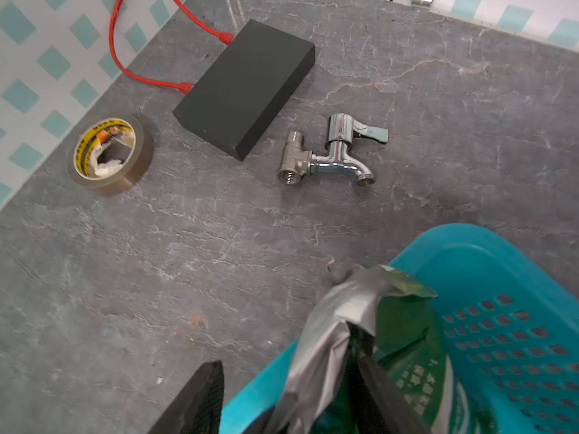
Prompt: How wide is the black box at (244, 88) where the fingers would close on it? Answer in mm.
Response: about 102 mm

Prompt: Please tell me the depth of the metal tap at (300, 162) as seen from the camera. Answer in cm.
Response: about 27.5 cm

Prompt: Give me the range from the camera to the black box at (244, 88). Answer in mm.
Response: about 312 mm

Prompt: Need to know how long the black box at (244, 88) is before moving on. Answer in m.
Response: about 0.161 m

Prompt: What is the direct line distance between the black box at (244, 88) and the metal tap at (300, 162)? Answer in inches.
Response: about 4.6 in

